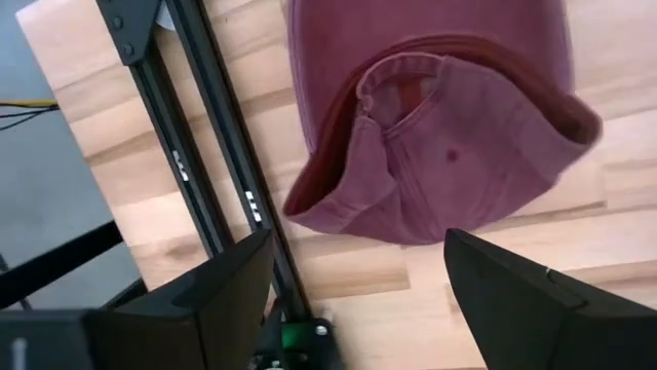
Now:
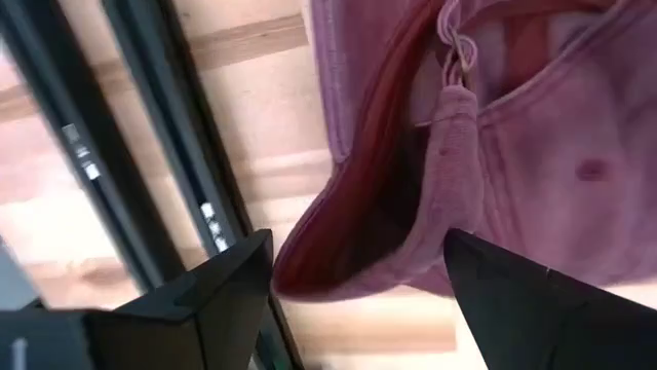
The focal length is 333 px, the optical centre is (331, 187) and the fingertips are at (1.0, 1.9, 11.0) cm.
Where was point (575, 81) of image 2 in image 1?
[436, 110]
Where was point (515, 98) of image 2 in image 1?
[407, 120]
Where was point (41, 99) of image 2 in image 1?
[161, 135]
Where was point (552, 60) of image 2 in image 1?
[423, 100]
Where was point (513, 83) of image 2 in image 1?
[406, 113]
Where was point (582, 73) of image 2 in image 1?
[438, 106]
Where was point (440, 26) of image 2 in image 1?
[357, 91]
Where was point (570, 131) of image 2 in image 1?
[438, 135]
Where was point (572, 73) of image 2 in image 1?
[434, 106]
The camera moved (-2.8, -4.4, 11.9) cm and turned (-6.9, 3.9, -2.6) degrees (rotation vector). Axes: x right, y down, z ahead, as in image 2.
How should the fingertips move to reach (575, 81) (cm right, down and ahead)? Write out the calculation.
Same point in image 1: (436, 110)
Lens distortion: small
Corrected for the turn = (436, 110) rotated by (6.9, -3.9, 2.6) degrees = (419, 73)
Shift in x = 419 - 575 = -156 px
Pixels from centre = 419 - 331 = 88 px
Depth = (focal length · move right - pixels from centre · move ahead) / shift = (333 · (-2.8) - 88 · 11.9) / (-156) = (-932.4 - 1047.2) / (-156) = -1979.6 / (-156) = 12.7 cm
Right of the camera = (x - centre x) · depth / focal length = (575 - 331) · 12.7 / 333 = 9.3 cm
Down from the camera = (y - centre y) · depth / focal length = (81 - 187) · 12.7 / 333 = -4.0 cm
From the fingertips = (right, down, depth) - fingertips = (9.3, -4.0, 12.7) - (1.0, 1.9, 11.0) = (8.3, -5.9, 1.7) cm
Between the fingers? no
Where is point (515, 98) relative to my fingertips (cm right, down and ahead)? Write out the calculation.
Same point in image 1: (407, 120)
Lens distortion: small
Corrected for the turn = (407, 120) rotated by (6.9, -3.9, 2.6) degrees = (389, 81)
Shift in x = 389 - 515 = -126 px
Pixels from centre = 389 - 331 = 58 px
Depth = (focal length · move right - pixels from centre · move ahead) / shift = (333 · (-2.8) - 58 · 11.9) / (-126) = (-932.4 - 690.2) / (-126) = -1622.6 / (-126) = 12.9 cm
Right of the camera = (x - centre x) · depth / focal length = (515 - 331) · 12.9 / 333 = 7.1 cm
Down from the camera = (y - centre y) · depth / focal length = (98 - 187) · 12.9 / 333 = -3.4 cm
From the fingertips = (right, down, depth) - fingertips = (7.1, -3.4, 12.9) - (1.0, 1.9, 11.0) = (6.1, -5.3, 1.9) cm
Between the fingers? no
